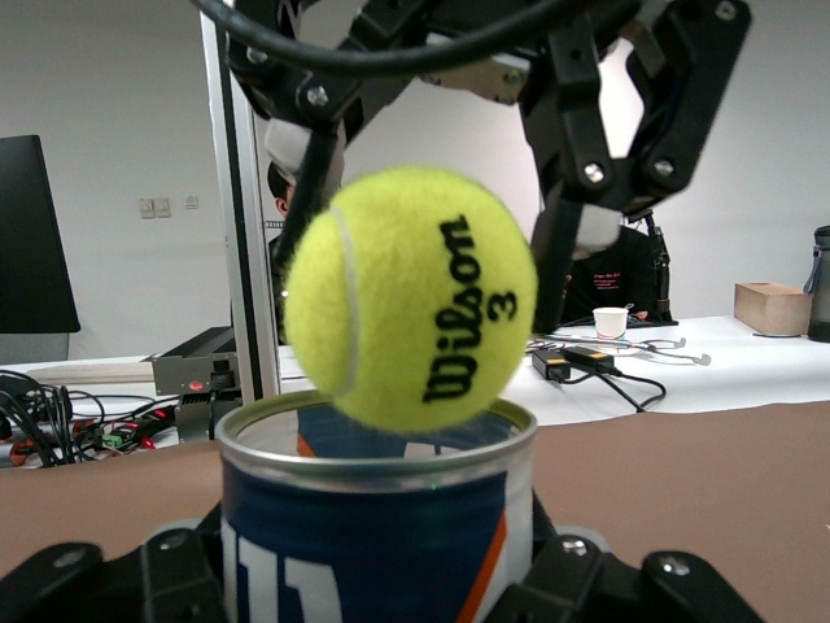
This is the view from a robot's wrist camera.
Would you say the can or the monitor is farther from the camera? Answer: the monitor
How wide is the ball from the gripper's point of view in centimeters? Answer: approximately 4.6 centimeters
